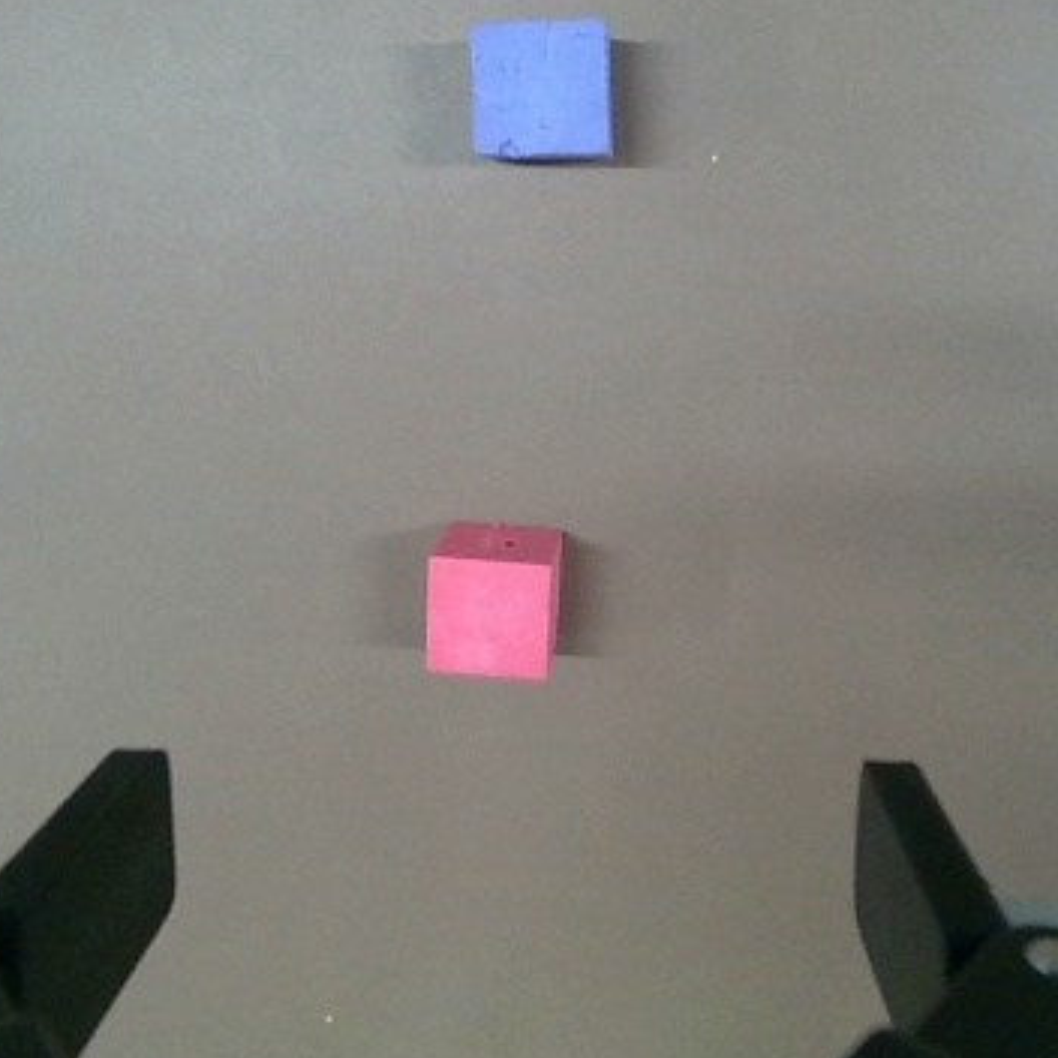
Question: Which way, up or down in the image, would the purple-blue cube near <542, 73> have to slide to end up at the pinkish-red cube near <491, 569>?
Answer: down

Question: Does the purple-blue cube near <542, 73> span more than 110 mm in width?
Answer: no

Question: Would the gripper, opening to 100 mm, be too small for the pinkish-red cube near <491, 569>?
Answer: no

